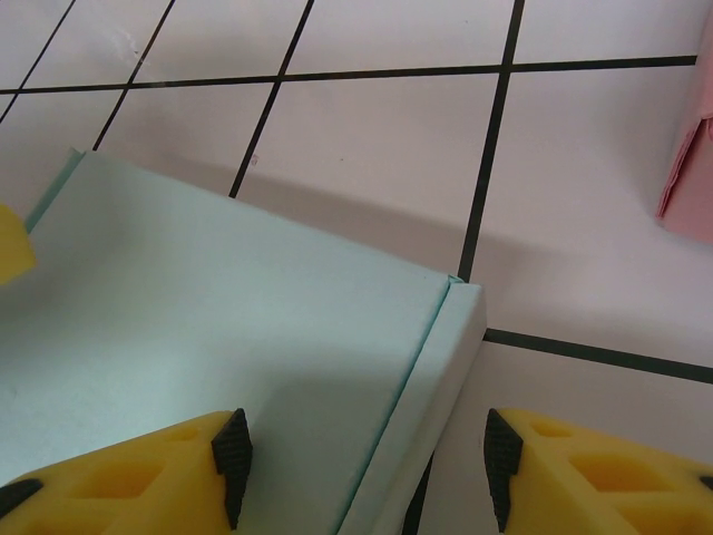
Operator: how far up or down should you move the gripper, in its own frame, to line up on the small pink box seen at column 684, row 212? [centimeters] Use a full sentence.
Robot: The up/down move of the end effector in its own frame that lines it up with the small pink box seen at column 684, row 212 is 3.7 centimeters up.
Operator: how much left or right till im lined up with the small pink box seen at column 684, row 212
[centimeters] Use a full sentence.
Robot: Seen from the wrist camera, the small pink box seen at column 684, row 212 is offset from the fingertips by 8.1 centimeters right.
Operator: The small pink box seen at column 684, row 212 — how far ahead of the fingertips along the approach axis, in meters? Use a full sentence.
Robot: Measured along the approach axis, the fingertips are short of the small pink box seen at column 684, row 212 by 0.038 meters.
